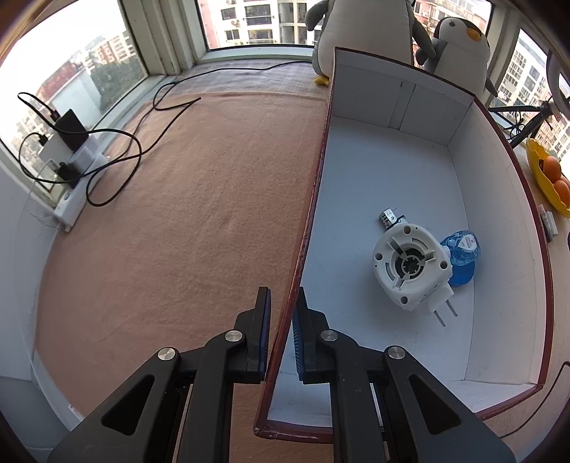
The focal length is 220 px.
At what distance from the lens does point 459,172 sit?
203 millimetres

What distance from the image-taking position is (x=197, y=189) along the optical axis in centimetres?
21.7

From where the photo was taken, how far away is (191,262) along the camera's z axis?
18.5 cm

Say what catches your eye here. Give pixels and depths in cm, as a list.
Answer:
- pinkish brown cloth (185,221): 20.2 cm
- small printed tube (390,217): 18.0 cm
- small blue bottle (461,249): 14.2 cm
- box (402,185): 20.6 cm

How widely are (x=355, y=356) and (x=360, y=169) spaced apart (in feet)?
0.65

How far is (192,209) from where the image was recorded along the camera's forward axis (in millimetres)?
207

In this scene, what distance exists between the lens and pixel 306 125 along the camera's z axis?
9.89 inches

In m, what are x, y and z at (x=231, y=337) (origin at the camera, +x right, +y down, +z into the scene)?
(-0.019, 0.038, 0.076)

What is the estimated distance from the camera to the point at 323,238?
18.6 cm

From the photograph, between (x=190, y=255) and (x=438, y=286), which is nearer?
(x=438, y=286)

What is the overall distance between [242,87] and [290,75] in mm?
93

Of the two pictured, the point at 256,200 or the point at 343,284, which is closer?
the point at 343,284

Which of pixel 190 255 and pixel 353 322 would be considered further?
pixel 190 255

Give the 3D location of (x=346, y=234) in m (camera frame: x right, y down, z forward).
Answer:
(0.057, -0.002, 0.186)

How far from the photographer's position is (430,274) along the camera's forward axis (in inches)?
4.53

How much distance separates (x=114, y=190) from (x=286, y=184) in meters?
0.23

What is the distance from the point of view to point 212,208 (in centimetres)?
20.6

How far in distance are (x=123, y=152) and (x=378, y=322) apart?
401 millimetres
